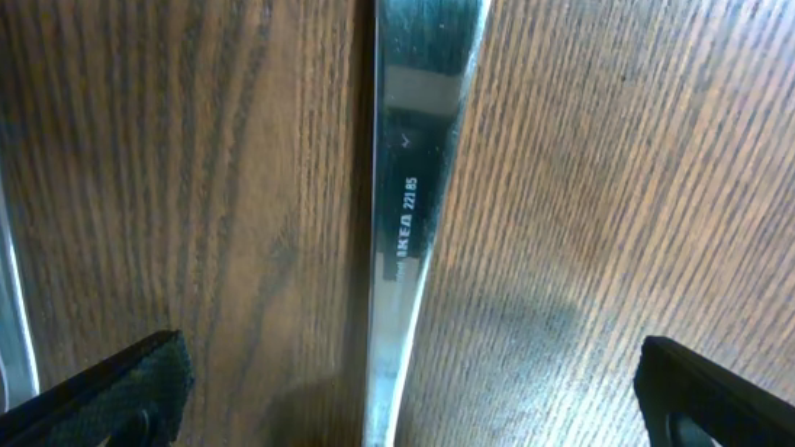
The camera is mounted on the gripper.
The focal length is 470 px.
### how far till the fingertips are even with the steel handle seen at [412, 173]
Roughly is fine. Reply in plain English.
Approx. 11 mm.

### Give me the in-plane correction for aiming the gripper at the steel handle seen at [412, 173]. Roughly is fine. Reply in plain English.
Move 1 mm to the right and 35 mm up to align with the steel handle seen at [412, 173].

